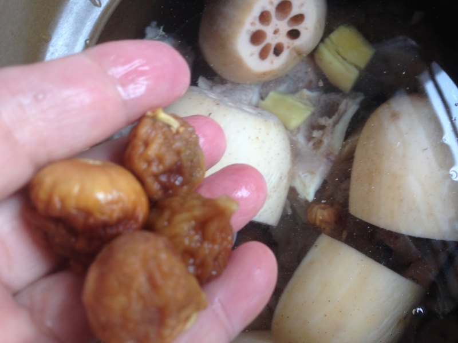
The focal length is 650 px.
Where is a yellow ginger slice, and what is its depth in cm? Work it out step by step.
Location: (343, 56)
Edges: (336, 86), (351, 26)
Apparent size = sqrt((351 - 336)**2 + (86 - 26)**2) = 62 px
Real size ~ 2.8 cm
Distance from the camera = focal length * real size / apparent size = 650 * 2.8 / 62 = 29.4 cm
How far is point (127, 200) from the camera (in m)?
0.188
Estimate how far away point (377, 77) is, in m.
0.293
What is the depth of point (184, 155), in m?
0.204
